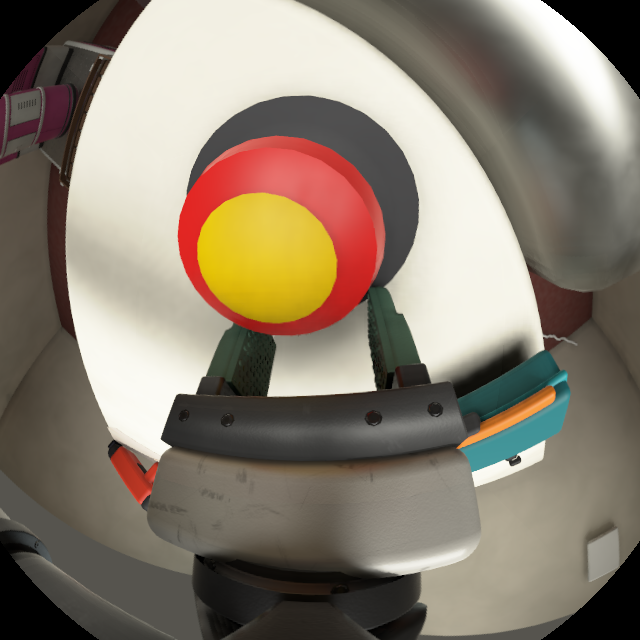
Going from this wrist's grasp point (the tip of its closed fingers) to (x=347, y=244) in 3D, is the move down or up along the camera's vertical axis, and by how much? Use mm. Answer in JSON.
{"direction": "up", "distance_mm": 21}

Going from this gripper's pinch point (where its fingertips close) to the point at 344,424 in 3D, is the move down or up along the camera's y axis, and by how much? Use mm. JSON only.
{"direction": "down", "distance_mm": 28}

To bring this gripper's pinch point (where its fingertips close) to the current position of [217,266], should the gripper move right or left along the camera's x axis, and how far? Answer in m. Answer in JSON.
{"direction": "left", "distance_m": 0.028}

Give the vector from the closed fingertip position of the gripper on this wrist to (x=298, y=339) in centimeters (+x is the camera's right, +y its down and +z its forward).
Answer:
(-1.5, 1.5, 4.5)

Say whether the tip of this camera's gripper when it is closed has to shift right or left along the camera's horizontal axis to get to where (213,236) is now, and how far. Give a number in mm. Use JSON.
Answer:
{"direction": "left", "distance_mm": 28}

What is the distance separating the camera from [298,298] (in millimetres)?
68

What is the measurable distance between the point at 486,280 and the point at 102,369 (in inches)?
20.91

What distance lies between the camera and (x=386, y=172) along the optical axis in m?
0.078

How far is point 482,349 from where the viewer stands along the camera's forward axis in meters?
0.167

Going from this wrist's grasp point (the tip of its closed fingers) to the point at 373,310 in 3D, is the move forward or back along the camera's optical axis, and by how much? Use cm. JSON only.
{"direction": "back", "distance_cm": 2.9}

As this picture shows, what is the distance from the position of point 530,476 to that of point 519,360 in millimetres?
1539

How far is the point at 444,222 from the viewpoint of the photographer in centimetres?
10.8

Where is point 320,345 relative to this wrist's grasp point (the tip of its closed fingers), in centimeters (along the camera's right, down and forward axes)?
(0.2, 1.9, 4.7)

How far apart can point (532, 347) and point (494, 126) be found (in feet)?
0.640

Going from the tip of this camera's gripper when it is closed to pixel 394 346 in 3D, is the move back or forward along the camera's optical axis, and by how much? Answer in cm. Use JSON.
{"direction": "back", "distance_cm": 4.8}

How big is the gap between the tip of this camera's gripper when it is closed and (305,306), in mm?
59

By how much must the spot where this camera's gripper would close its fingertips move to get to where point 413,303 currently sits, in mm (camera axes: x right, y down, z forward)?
(63, -11, 14)

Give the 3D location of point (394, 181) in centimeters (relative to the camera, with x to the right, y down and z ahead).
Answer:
(3.1, -5.7, 8.1)

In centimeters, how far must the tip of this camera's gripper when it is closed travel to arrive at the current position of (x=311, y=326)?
4.5

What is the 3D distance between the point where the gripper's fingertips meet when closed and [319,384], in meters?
0.101
